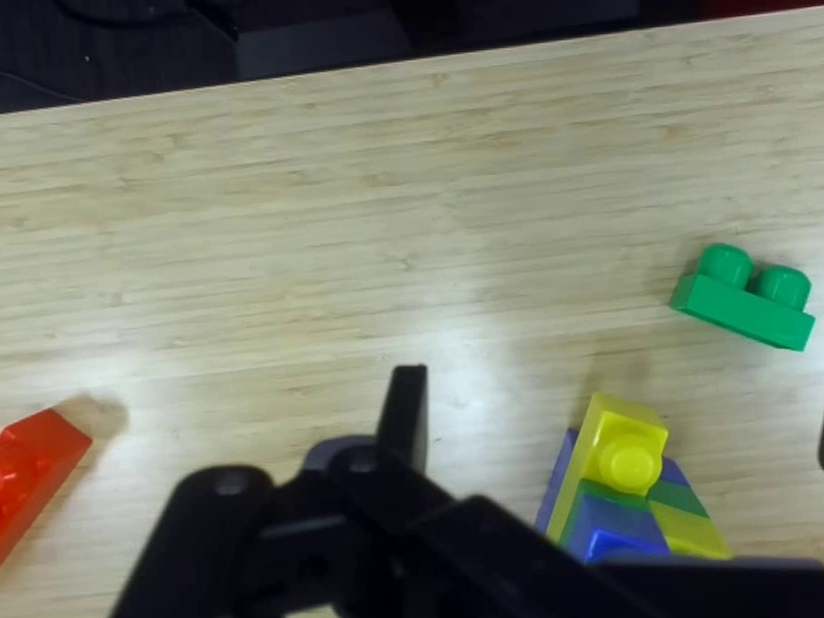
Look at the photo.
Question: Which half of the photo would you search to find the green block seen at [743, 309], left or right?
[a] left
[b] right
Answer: b

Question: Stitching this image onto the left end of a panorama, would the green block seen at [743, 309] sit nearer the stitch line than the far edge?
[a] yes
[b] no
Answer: a

